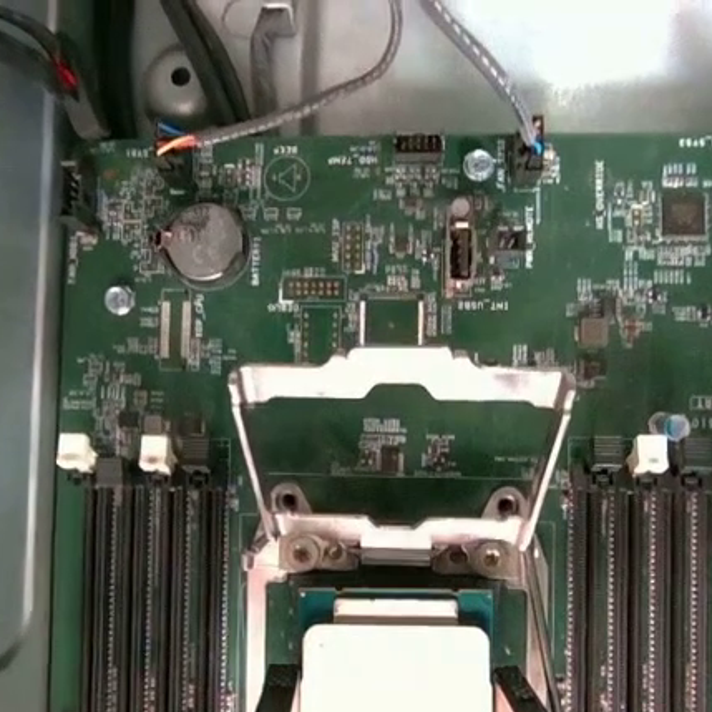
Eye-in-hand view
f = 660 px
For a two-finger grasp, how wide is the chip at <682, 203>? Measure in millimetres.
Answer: 11
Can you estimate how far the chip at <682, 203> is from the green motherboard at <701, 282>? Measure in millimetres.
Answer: 21
